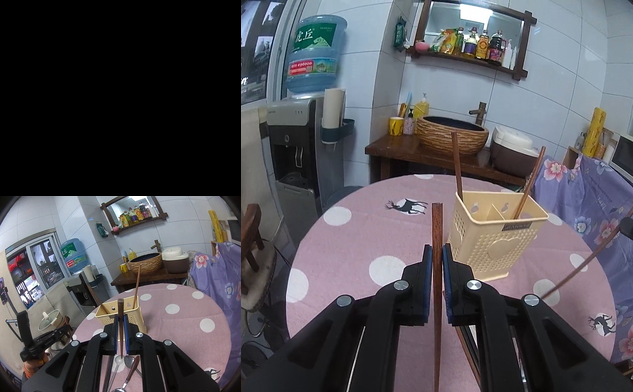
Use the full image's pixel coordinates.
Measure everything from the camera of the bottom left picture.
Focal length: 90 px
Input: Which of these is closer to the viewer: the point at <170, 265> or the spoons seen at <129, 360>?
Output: the spoons seen at <129, 360>
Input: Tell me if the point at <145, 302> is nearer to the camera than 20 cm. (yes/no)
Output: no
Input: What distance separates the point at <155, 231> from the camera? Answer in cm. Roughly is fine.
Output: roughly 87 cm
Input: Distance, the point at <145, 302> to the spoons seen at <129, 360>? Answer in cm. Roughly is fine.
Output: roughly 33 cm
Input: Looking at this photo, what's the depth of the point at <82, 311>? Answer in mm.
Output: roughly 1228 mm
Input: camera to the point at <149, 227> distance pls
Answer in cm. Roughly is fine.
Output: roughly 88 cm
